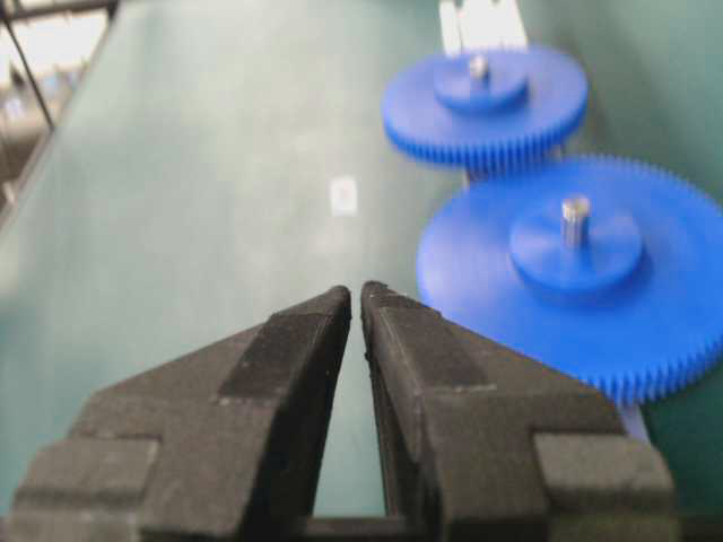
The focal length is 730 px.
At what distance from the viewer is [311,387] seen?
0.117 metres

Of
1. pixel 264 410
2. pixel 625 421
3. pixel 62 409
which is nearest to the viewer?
pixel 264 410

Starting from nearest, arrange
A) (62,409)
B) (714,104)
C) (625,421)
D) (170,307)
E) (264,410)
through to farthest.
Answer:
(264,410) < (625,421) < (62,409) < (170,307) < (714,104)

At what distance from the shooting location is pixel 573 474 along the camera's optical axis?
0.076 meters

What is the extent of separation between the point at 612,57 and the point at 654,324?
315 mm

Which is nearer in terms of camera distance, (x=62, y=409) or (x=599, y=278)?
(x=599, y=278)

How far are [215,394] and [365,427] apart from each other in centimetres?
28.8

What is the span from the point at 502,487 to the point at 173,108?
0.597 meters

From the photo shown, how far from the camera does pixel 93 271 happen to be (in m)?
0.492

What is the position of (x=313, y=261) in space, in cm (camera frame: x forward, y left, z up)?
(46.1, 2.7, 1.3)

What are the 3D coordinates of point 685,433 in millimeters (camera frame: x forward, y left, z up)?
(336, -150, -69)

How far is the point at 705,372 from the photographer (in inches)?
14.05

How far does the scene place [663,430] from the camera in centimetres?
33.9

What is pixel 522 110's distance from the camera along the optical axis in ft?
1.366

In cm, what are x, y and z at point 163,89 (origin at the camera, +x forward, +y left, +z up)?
(64.9, 17.2, 17.0)

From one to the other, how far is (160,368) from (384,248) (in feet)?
1.194

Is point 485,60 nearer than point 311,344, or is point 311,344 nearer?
point 311,344

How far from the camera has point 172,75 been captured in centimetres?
66.5

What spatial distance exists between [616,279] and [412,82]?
19.9 cm

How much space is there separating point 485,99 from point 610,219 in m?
0.109

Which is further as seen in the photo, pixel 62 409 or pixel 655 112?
pixel 655 112

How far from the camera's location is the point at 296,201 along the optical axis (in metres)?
0.507

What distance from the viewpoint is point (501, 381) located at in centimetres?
9.1
